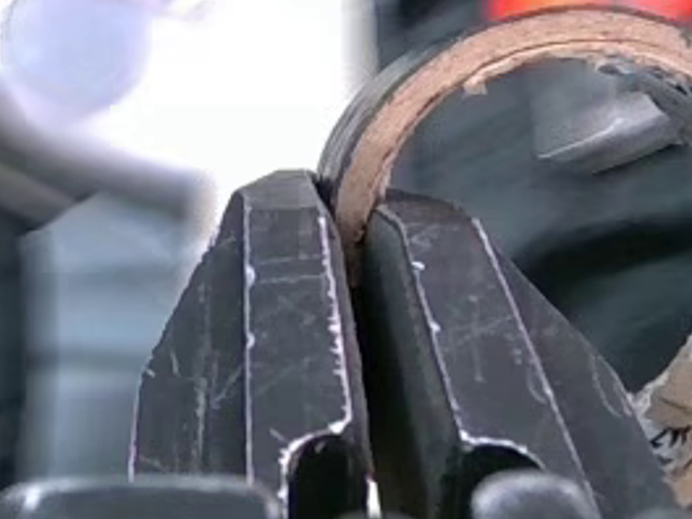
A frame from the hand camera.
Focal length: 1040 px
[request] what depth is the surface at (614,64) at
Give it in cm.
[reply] 9.0 centimetres.
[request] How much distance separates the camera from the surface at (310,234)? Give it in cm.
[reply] 8.0 centimetres.
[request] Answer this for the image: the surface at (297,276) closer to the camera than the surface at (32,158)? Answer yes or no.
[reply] Yes.
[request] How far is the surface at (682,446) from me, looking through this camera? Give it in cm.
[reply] 9.6 centimetres.
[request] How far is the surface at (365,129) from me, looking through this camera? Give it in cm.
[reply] 8.6 centimetres.
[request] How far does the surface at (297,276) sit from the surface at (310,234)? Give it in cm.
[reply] 0.7 centimetres.
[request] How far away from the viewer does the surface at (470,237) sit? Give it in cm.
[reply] 8.1 centimetres.
